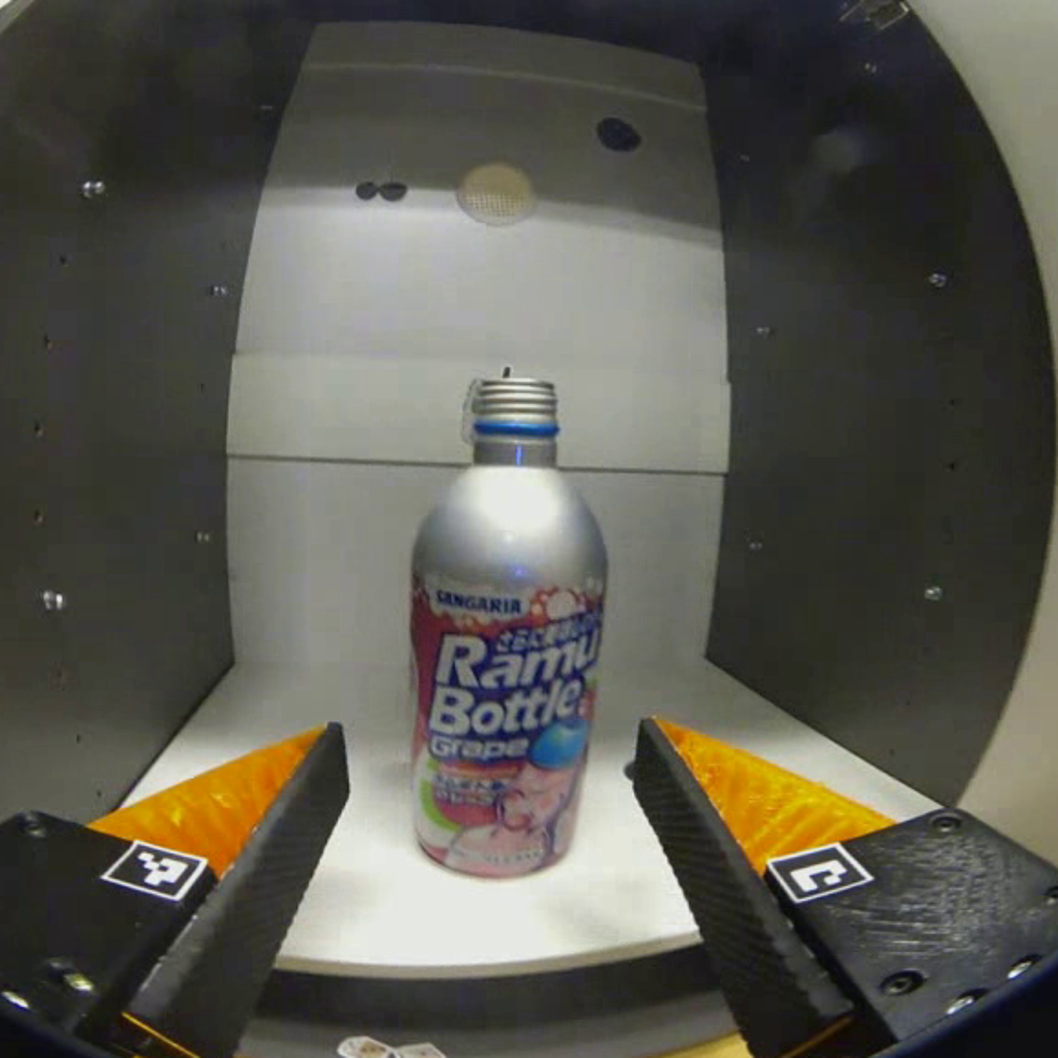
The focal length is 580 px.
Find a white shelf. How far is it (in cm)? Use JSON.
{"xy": [375, 907], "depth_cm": 13.5}
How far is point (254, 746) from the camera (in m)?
0.239
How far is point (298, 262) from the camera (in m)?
0.324
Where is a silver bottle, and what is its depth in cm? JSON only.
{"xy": [510, 653], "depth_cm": 14.9}
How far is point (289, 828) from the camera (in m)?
0.091
